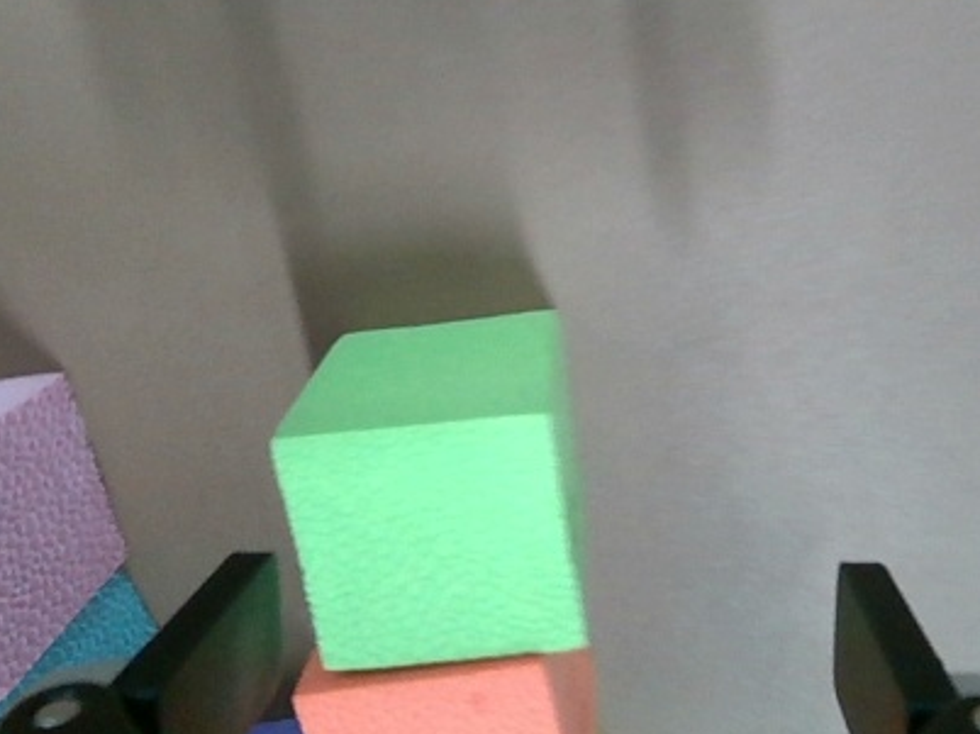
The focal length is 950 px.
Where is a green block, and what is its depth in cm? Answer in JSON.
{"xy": [425, 447], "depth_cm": 19.3}
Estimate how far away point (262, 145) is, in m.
0.239
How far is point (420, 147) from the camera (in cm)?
23.8
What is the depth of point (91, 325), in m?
0.254
